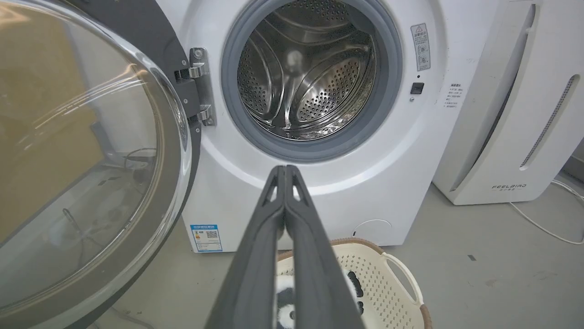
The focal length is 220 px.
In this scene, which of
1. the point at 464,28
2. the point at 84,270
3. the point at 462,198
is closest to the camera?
the point at 84,270

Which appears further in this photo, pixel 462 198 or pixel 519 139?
pixel 462 198

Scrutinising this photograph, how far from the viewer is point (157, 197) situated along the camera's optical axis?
31.7 centimetres

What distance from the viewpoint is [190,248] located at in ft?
2.168

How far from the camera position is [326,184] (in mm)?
529

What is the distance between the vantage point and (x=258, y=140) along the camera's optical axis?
470 millimetres

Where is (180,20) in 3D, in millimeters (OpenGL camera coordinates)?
(-169, 219, -339)

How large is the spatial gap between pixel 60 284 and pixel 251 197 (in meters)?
0.336

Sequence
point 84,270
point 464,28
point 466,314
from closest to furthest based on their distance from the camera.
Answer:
point 84,270 → point 464,28 → point 466,314

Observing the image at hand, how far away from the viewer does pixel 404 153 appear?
0.477 meters

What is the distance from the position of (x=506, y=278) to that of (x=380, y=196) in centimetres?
45.7

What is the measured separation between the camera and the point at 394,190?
53.0 centimetres

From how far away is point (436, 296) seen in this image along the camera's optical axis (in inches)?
21.41

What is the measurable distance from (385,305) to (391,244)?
202mm

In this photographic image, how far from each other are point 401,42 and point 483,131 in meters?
0.535

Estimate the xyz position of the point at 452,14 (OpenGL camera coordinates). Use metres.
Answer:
(0.269, 0.238, -0.343)

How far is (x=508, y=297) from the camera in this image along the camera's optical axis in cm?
53.1

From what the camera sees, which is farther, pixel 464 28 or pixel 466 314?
pixel 466 314

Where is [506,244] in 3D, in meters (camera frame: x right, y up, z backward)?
(0.703, -0.272, -0.671)

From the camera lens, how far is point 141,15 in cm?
25.2

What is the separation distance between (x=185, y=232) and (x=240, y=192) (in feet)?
1.099

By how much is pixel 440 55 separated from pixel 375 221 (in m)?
0.405

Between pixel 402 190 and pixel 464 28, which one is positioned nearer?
pixel 464 28
